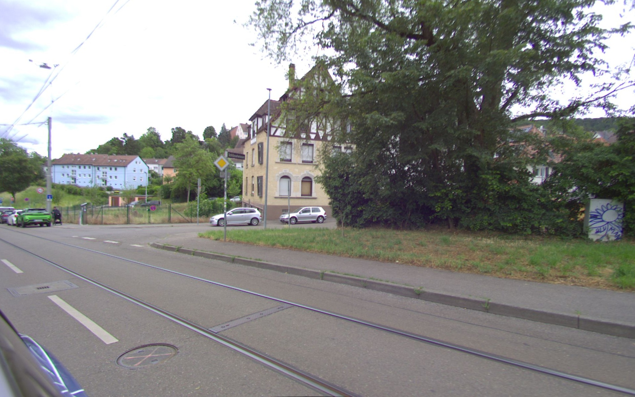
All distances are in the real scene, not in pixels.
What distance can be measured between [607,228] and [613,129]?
2.69 metres

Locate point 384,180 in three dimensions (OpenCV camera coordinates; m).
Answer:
(2.64, -0.60, 12.04)

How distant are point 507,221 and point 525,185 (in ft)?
4.02

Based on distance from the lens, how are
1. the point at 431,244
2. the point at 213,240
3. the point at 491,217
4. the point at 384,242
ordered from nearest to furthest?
the point at 431,244, the point at 384,242, the point at 491,217, the point at 213,240

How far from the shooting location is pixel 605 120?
11.8 metres

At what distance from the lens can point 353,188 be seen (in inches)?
516

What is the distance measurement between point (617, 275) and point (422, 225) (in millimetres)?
6457

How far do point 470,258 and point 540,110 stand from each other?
8229 mm

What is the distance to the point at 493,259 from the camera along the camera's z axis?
6.96m

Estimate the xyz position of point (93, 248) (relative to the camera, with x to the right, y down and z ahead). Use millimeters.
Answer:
(-8374, 1895, 12613)

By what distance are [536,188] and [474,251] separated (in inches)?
178

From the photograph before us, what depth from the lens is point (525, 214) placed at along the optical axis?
33.7ft

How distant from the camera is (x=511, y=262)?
6601 mm

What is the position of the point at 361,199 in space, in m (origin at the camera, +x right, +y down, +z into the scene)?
(2.00, 0.08, 13.29)

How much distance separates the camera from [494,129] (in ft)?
33.7

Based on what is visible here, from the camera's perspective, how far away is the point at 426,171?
36.7 feet

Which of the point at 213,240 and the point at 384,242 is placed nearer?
the point at 384,242

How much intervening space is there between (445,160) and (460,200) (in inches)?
68.3

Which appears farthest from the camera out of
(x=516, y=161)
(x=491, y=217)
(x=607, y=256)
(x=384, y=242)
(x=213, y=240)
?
(x=213, y=240)

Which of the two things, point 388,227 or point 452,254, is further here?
point 388,227

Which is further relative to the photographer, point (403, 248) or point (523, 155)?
point (523, 155)

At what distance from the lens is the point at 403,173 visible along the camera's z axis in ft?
38.5

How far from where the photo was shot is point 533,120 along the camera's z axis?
1260cm
